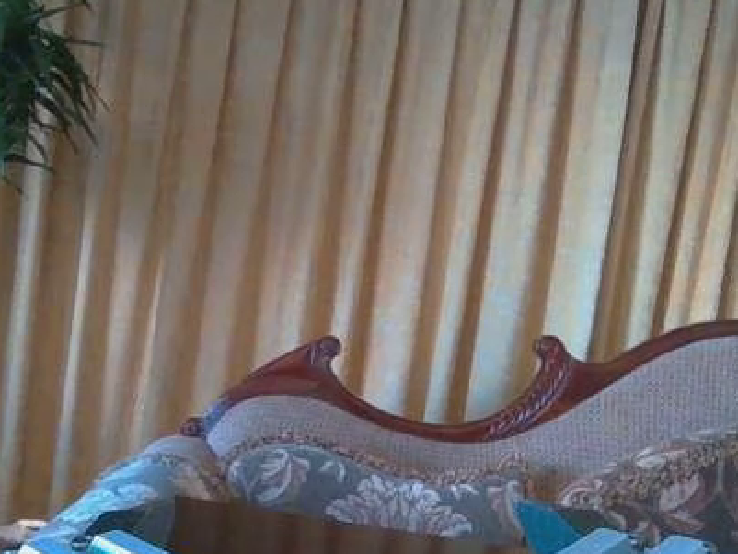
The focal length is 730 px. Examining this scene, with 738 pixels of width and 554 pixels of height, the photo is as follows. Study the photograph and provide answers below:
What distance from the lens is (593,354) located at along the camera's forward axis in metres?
2.336

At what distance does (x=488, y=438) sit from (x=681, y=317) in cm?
95.4

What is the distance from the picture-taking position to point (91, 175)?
2.369 metres

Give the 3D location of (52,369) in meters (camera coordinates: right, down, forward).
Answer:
(-1.060, 0.306, 2.335)

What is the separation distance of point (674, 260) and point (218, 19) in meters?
1.675

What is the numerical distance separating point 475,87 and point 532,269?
609 mm

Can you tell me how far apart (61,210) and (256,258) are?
67.0cm

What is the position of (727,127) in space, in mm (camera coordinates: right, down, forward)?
(1142, -470, 2463)

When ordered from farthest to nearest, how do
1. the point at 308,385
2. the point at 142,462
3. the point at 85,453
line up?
the point at 85,453 → the point at 308,385 → the point at 142,462

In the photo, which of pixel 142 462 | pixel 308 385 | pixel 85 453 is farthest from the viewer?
pixel 85 453

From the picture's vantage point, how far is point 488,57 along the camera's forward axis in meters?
2.413

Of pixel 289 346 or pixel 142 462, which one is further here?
pixel 289 346

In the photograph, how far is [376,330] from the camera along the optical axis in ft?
7.837

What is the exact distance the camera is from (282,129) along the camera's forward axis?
239.1cm

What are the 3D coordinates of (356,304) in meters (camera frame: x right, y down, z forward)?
(-0.045, 0.093, 2.387)

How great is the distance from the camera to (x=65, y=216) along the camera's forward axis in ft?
7.750

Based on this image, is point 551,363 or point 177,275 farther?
point 177,275

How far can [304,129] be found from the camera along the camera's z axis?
239.2 cm

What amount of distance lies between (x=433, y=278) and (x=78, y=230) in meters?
1.182

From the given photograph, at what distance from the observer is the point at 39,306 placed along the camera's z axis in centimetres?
234.0

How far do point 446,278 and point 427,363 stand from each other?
0.281m

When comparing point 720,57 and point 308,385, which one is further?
point 720,57

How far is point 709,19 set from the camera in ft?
8.077
